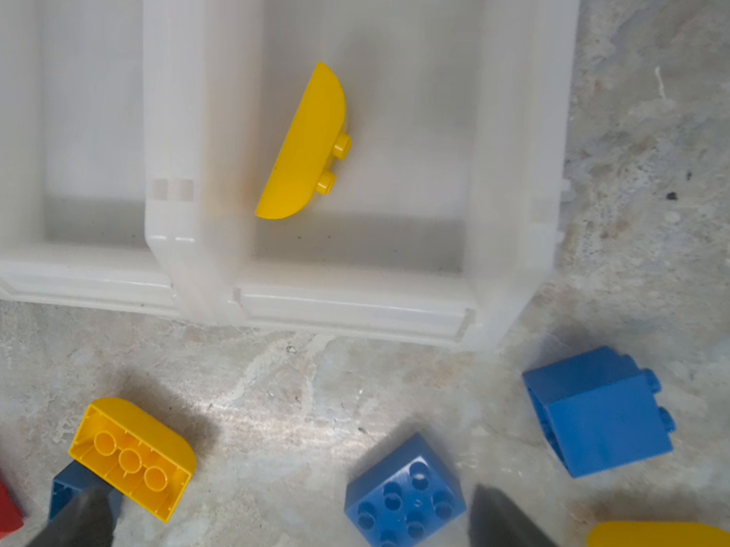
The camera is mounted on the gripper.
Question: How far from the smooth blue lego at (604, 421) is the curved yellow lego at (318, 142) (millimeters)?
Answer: 155 millimeters.

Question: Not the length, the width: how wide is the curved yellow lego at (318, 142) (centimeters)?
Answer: 2.2 centimeters.

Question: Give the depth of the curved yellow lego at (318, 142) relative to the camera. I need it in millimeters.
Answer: 187 millimeters.

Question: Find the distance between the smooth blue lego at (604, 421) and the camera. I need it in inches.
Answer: 7.2 inches.

